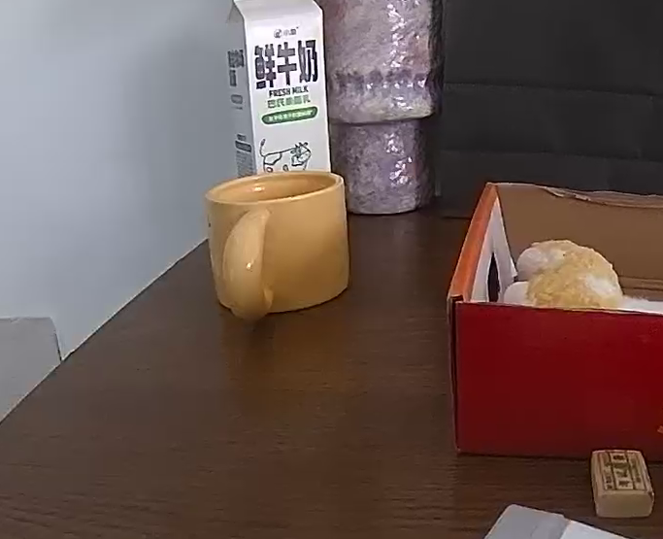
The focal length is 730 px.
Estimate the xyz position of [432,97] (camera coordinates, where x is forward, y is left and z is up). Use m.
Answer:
(0.668, -0.088, 0.163)

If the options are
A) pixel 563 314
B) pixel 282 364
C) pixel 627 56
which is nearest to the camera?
pixel 563 314

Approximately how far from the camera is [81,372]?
429 millimetres

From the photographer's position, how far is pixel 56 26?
2.777 feet

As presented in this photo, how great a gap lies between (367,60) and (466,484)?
0.461m

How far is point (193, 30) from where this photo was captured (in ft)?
2.640

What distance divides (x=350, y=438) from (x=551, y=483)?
0.312 feet

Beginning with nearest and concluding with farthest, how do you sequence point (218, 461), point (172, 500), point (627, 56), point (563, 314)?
point (563, 314) < point (172, 500) < point (218, 461) < point (627, 56)

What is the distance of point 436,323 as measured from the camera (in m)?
0.438

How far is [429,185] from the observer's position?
71.3cm

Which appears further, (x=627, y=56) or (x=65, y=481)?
(x=627, y=56)

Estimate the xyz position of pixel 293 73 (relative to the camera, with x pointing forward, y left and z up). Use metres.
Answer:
(0.631, 0.039, 0.174)

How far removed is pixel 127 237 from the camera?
35.70 inches

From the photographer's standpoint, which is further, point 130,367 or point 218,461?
point 130,367

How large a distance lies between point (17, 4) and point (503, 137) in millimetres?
653

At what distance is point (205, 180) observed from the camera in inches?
33.61

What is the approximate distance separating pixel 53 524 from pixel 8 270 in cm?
78.1

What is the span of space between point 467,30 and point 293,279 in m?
0.310

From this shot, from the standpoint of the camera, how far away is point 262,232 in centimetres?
43.6

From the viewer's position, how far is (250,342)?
0.439 metres

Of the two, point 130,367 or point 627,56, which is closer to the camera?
point 130,367

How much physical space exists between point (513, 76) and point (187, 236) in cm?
43.8

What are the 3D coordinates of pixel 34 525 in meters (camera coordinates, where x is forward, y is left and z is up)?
(0.286, 0.135, -0.102)
